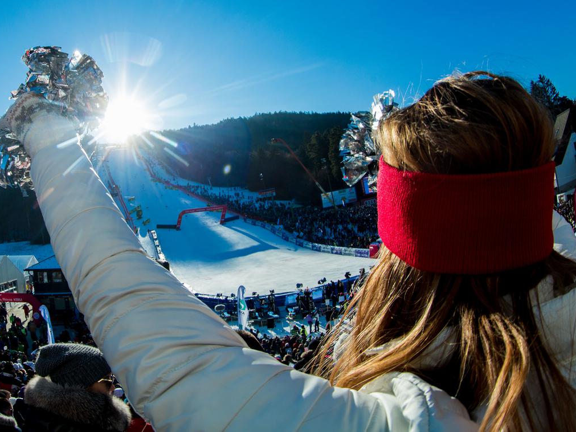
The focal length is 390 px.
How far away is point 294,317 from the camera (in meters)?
14.7

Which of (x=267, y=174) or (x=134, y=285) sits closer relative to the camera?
(x=134, y=285)

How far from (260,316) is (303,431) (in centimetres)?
1467

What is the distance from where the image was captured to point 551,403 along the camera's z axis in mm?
647

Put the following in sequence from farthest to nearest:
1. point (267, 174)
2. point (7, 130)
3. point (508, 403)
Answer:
1. point (267, 174)
2. point (7, 130)
3. point (508, 403)

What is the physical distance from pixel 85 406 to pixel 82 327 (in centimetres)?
1637

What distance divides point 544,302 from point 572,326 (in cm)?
6

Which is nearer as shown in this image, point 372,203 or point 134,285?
point 134,285

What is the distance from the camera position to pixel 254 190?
6116 centimetres

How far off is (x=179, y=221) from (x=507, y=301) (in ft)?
121

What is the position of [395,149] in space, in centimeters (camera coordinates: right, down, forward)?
(23, -14, 84)

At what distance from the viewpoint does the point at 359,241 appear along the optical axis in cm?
2492

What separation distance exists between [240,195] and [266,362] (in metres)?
56.0

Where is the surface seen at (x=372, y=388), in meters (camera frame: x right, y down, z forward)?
(0.15, 0.31, 0.70)

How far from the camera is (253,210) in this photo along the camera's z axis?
40307 millimetres

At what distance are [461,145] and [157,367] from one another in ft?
2.21

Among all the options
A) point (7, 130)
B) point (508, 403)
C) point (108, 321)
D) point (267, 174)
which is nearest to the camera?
point (508, 403)

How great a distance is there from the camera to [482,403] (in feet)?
2.16

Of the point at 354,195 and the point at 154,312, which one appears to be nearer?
the point at 154,312

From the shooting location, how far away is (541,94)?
1081mm

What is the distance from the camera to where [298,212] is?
124 ft

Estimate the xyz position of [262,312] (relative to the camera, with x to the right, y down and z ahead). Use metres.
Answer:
(-0.98, 3.70, 14.93)

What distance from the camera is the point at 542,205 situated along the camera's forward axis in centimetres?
74
